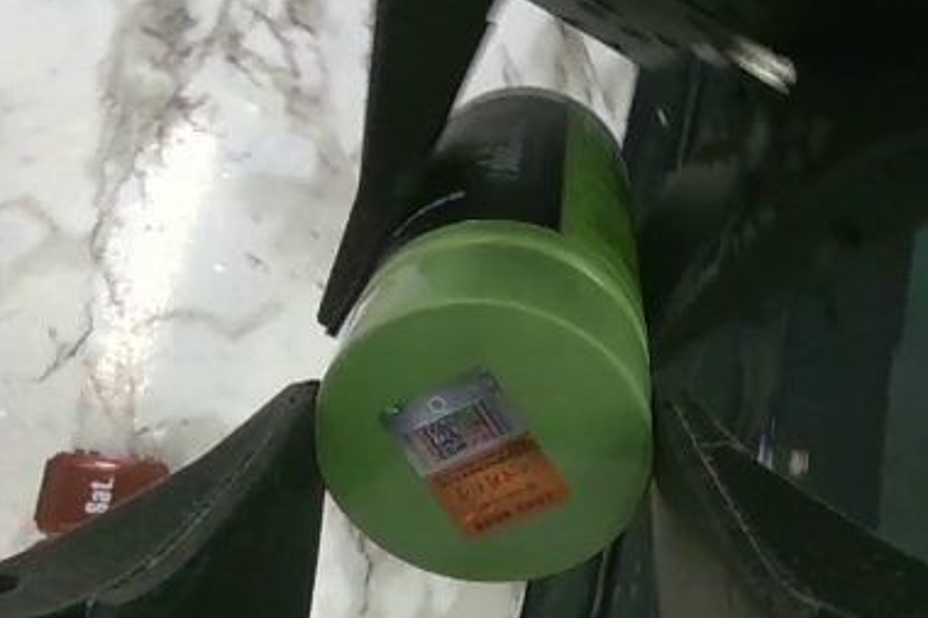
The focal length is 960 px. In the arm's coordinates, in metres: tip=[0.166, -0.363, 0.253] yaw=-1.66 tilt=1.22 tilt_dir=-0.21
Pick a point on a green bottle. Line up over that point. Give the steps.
Green bottle: at (484, 399)
Spot straight below the gripper: (490, 410)
Offset right in the picture ≈ -0.006 m
Offset up in the picture ≈ -0.003 m
Picture right, in the arm's axes = (cos(yaw), sin(yaw)) = (cos(-1.66), sin(-1.66)) = (-0.089, -0.996)
Picture up, in the arm's axes = (-sin(yaw), cos(yaw)) = (0.996, -0.089)
Move = offset right · picture right + offset up · picture up = -0.006 · (-0.089, -0.996) + (-0.003) · (0.996, -0.089) = (-0.002, 0.006) m
Target = tip + move = (0.166, -0.363) + (-0.002, 0.006) = (0.164, -0.357) m
Length of the move = √((-0.002)² + 0.006²) = 0.006 m
Already lined up (within 0.02 m)? 0.006 < 0.02, so yes
